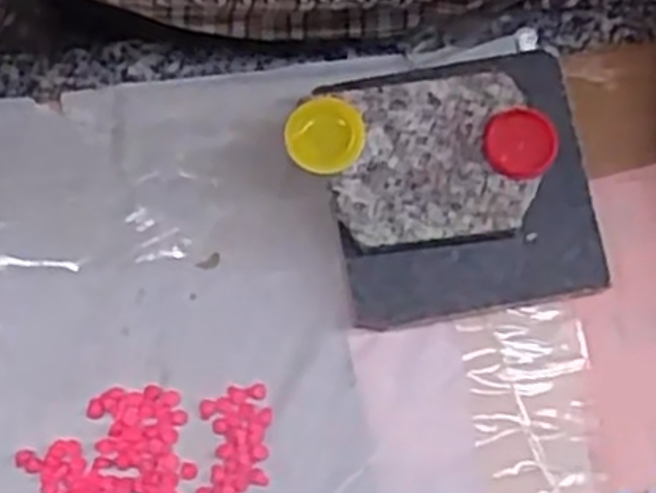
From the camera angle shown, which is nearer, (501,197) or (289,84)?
(501,197)

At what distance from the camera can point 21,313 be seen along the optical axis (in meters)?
0.392

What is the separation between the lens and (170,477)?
38.4 cm

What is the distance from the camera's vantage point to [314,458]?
38.7cm

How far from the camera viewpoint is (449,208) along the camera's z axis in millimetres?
372

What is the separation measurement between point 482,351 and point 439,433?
37 millimetres

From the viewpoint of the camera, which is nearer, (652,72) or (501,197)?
(501,197)

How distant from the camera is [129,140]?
409mm

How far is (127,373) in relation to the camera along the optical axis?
1.283 feet

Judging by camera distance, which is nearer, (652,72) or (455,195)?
(455,195)

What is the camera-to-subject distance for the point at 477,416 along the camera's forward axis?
398mm

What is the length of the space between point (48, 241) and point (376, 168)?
13.5 cm

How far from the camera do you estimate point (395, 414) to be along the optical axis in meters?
0.391

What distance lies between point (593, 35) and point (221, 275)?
0.191 m

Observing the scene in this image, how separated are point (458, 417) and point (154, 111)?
0.175 meters

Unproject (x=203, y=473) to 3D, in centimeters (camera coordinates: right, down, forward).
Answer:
(-4.8, 8.7, 38.5)

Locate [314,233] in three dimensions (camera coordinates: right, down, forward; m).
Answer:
(-0.005, -0.005, 0.405)

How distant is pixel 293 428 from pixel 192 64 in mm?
159

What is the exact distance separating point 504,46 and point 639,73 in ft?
0.190

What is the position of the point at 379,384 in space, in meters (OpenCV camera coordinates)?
(0.020, 0.054, 0.393)

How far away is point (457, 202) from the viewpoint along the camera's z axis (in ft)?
1.224
